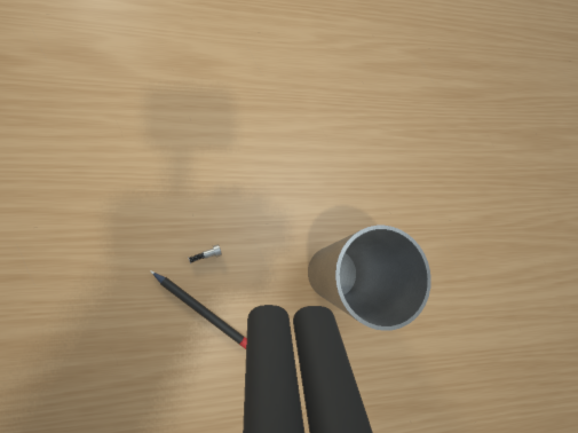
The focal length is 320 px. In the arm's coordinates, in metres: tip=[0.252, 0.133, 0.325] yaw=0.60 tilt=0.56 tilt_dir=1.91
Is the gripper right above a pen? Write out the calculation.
Pen: pixel (200, 309)
Where the gripper would land: (222, 276)
Error right in the picture ≈ -0.021 m
Error up in the picture ≈ -0.032 m
Picture right, in the arm's axes = (cos(yaw), sin(yaw)) = (cos(0.60), sin(0.60)) = (0.825, 0.565)
Picture up, in the arm's axes = (-sin(yaw), cos(yaw)) = (-0.565, 0.825)
Move = error right × picture right + error up × picture up = -0.021 × (0.825, 0.565) + (-0.032) × (-0.565, 0.825) = (0.001, -0.038) m
New position = tip + move = (0.252, 0.133) + (0.001, -0.038) = (0.253, 0.095) m
Distance to move = √(0.001² + (-0.038)²) = 0.038 m
Lined up (within 0.02 m)? 0.038 ≥ 0.02, so no
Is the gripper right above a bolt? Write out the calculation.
Bolt: pixel (207, 253)
Where the gripper would land: (222, 276)
Error right in the picture ≈ -0.016 m
Error up in the picture ≈ 0.023 m
Picture right, in the arm's axes = (cos(yaw), sin(yaw)) = (cos(0.60), sin(0.60)) = (0.825, 0.565)
Picture up, in the arm's axes = (-sin(yaw), cos(yaw)) = (-0.565, 0.825)
Move = error right × picture right + error up × picture up = -0.016 × (0.825, 0.565) + 0.023 × (-0.565, 0.825) = (-0.026, 0.010) m
New position = tip + move = (0.252, 0.133) + (-0.026, 0.010) = (0.226, 0.143) m
Distance to move = √((-0.026)² + 0.010²) = 0.028 m
Lined up (within 0.02 m)? 0.028 ≥ 0.02, so no
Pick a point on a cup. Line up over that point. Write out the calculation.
Cup: pixel (373, 276)
Where the gripper would land: (222, 276)
Error right in the picture ≈ 0.148 m
Error up in the picture ≈ 0.003 m
Picture right, in the arm's axes = (cos(yaw), sin(yaw)) = (cos(0.60), sin(0.60)) = (0.825, 0.565)
Picture up, in the arm's axes = (-sin(yaw), cos(yaw)) = (-0.565, 0.825)
Move = error right × picture right + error up × picture up = 0.148 × (0.825, 0.565) + 0.003 × (-0.565, 0.825) = (0.120, 0.086) m
New position = tip + move = (0.252, 0.133) + (0.120, 0.086) = (0.372, 0.219) m
Distance to move = √(0.120² + 0.086²) = 0.148 m
Lined up already (within 0.02 m)? 0.148 ≥ 0.02, so no
